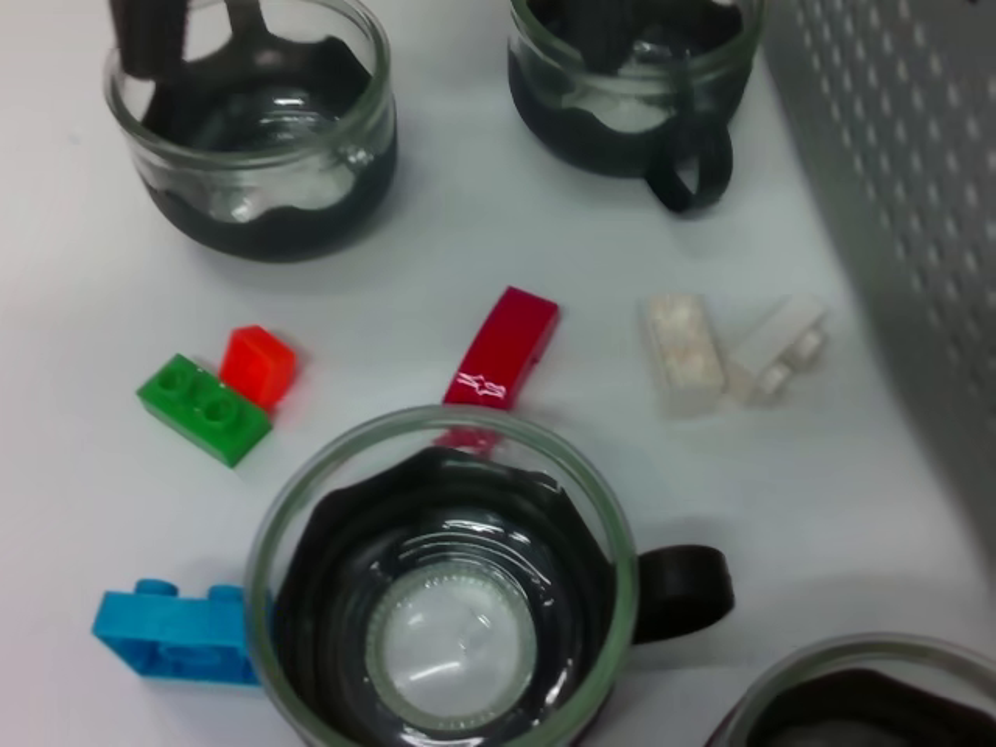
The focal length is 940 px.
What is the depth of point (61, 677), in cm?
21.7
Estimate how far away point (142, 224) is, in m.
0.288
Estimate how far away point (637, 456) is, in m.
0.245
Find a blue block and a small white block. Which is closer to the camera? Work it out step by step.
Blue block: at (167, 637), depth ≈ 19.1 cm
Small white block: at (679, 335), depth ≈ 25.8 cm
Depths: 19.1 < 25.8
Closer: blue block
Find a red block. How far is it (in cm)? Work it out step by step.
Pixel: (257, 366)
Edges: (229, 346), (289, 386)
Apparent size = sqrt((289 - 229)^2 + (386 - 346)^2) = 72 px
True size ≈ 1.9 cm
Distance from the camera = focal length * true size / apparent size = 940 * 1.9 / 72 = 24.8 cm
